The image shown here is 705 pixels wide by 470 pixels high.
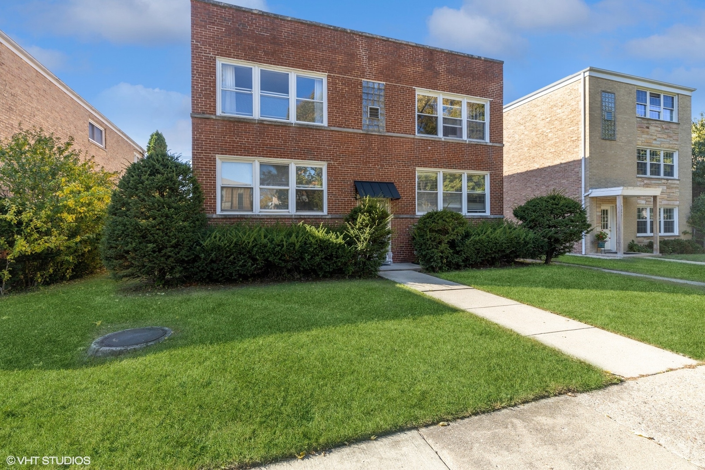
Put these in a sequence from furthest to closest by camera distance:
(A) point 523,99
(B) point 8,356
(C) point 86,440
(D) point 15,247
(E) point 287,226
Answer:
(A) point 523,99
(E) point 287,226
(D) point 15,247
(B) point 8,356
(C) point 86,440

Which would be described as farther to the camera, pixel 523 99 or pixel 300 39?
pixel 523 99

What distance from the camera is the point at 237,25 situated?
10469 millimetres

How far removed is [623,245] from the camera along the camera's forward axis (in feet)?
59.7

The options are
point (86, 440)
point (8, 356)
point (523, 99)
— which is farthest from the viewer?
point (523, 99)

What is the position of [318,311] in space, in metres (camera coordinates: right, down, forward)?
(-0.55, 1.24, 5.73)

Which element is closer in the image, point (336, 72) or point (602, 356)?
point (602, 356)

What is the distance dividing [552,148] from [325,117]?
13.9m

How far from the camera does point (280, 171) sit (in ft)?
36.2

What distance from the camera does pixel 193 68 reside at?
32.9 ft

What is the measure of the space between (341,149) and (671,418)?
10196 mm

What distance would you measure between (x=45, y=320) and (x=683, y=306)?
10.4 m

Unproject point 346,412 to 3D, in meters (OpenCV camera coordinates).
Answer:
(-0.05, 1.39, 2.78)

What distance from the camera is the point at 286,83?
36.6ft

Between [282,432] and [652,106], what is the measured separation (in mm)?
25093

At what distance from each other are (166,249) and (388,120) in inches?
322

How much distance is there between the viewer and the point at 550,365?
3.69m

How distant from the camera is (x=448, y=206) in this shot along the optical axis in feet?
43.1

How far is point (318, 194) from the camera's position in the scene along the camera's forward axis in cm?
1143

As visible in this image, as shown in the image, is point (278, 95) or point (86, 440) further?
point (278, 95)

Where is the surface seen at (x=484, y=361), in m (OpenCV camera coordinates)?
(1.40, 1.35, 3.76)

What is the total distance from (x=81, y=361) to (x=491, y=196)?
43.2 ft

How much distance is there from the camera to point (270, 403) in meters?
2.90
